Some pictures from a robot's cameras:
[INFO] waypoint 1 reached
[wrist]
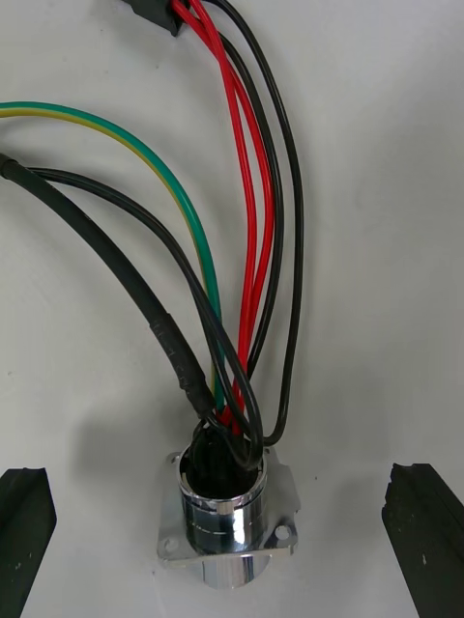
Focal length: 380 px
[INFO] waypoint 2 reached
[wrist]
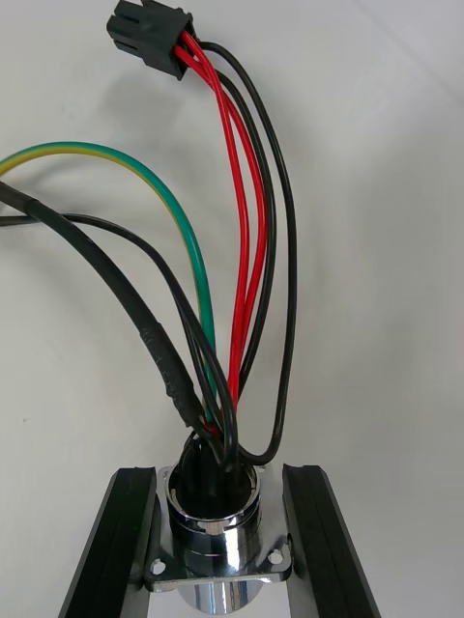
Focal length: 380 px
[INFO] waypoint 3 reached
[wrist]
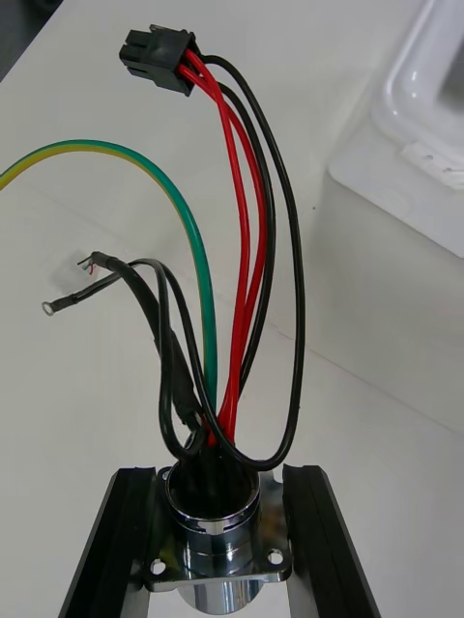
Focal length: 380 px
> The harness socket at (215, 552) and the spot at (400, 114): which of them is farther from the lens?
The spot at (400, 114).
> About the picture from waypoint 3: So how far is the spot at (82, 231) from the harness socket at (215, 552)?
245 millimeters.
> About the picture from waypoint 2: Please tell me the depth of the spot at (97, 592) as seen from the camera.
69 millimeters.
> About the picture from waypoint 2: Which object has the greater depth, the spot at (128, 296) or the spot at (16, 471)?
The spot at (16, 471).
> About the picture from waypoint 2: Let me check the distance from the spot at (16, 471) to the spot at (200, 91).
146 millimeters.
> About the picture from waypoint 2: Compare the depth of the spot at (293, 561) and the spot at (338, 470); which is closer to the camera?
The spot at (293, 561).
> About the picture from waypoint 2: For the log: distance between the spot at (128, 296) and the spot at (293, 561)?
71 millimeters.
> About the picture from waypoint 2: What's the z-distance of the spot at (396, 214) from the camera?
127 millimeters.
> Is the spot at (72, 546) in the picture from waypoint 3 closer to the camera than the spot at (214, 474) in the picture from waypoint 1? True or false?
False.
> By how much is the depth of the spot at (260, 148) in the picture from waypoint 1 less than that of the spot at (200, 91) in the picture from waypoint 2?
28 millimeters.
